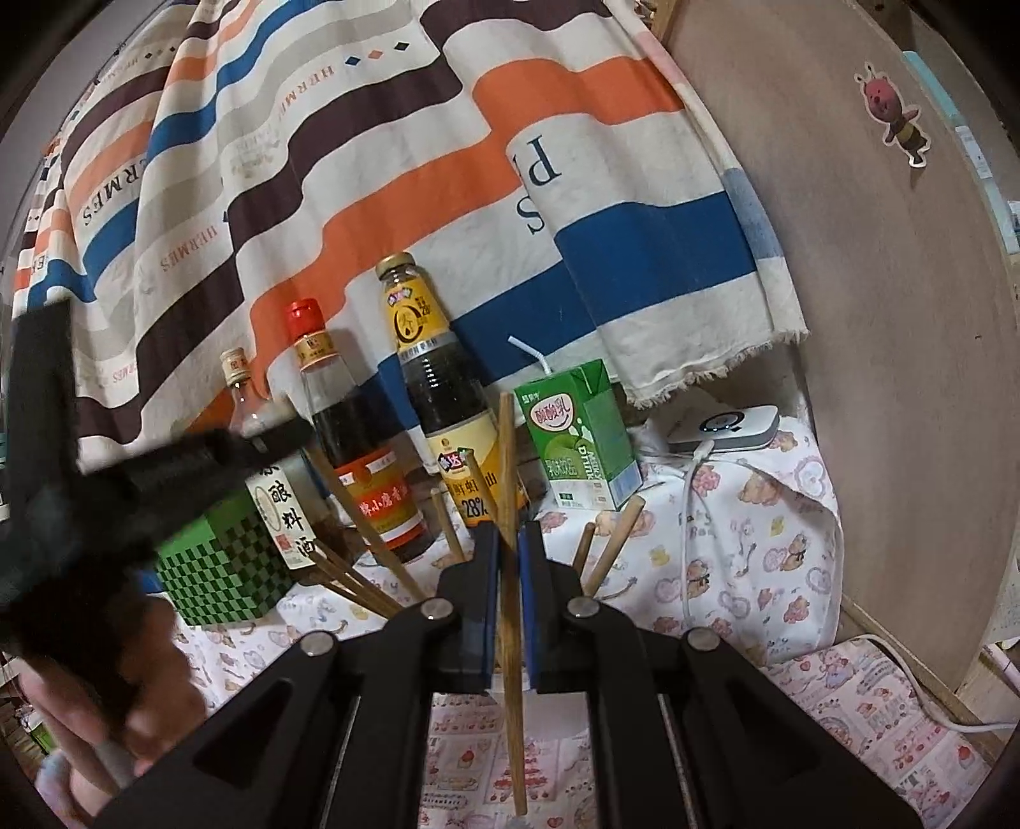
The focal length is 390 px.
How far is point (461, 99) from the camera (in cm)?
26.6
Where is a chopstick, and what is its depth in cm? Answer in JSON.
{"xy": [508, 453], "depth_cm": 15.4}
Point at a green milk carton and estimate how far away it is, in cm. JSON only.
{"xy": [572, 416], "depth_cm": 27.2}
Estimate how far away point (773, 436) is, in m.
0.25
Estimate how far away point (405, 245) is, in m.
0.30
